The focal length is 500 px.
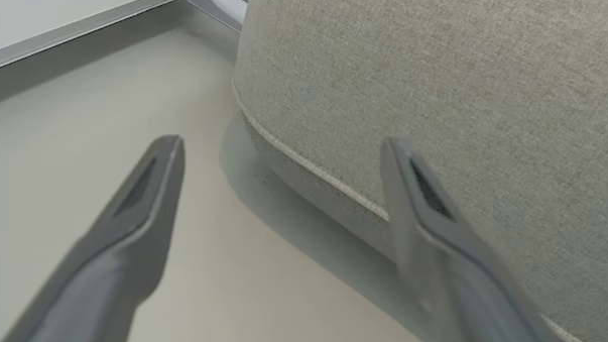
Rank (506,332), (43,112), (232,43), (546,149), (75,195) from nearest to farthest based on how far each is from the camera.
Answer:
(506,332) → (546,149) → (75,195) → (43,112) → (232,43)

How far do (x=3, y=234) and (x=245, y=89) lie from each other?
241 mm

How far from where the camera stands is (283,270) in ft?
1.49

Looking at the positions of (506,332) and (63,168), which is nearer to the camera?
(506,332)

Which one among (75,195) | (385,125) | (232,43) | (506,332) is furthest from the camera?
(232,43)

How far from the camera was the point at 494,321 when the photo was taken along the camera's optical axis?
0.07 metres

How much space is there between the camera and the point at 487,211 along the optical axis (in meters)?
0.32

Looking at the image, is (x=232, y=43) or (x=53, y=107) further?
(x=232, y=43)

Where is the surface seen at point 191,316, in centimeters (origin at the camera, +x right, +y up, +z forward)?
(-9.1, -11.7, 40.5)

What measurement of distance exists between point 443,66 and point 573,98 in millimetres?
69

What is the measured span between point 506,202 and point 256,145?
20.6cm

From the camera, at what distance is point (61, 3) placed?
0.47m

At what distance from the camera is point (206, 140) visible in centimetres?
53.5

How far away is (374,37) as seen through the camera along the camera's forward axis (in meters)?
0.30

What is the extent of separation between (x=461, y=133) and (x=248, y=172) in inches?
10.48

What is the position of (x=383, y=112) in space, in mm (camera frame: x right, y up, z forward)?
(52, 39, 326)

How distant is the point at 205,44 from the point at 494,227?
46.0 cm

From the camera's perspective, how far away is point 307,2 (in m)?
0.32

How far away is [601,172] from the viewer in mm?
274

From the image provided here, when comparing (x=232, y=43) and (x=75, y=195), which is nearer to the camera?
(x=75, y=195)

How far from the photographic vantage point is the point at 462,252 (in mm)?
83

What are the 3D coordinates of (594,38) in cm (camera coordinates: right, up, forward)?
(14.7, 6.7, 25.3)

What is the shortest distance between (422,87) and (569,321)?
180mm
